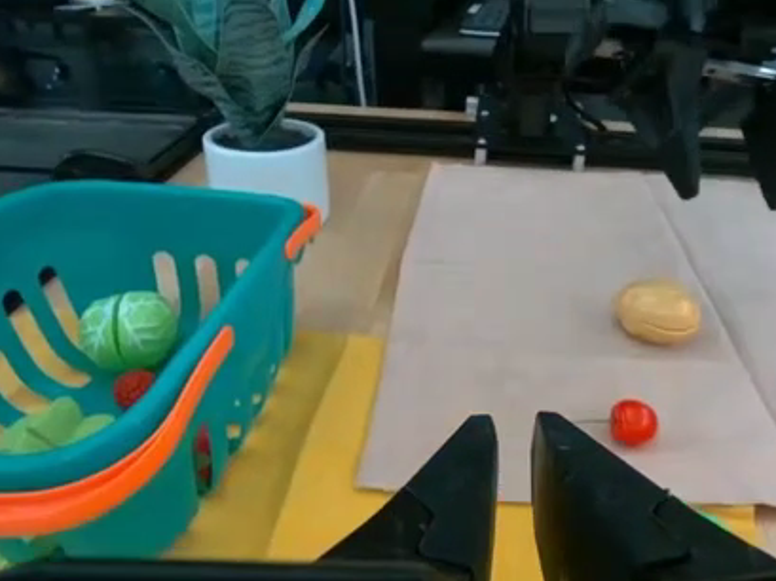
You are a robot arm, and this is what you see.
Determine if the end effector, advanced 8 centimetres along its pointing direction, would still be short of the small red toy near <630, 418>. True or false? True.
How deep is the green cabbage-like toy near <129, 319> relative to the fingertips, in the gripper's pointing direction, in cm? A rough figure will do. 22 centimetres.
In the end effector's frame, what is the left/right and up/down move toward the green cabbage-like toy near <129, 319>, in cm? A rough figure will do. Left 19 centimetres, down 5 centimetres.
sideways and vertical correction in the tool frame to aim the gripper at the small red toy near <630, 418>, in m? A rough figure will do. Right 0.08 metres, down 0.10 metres.
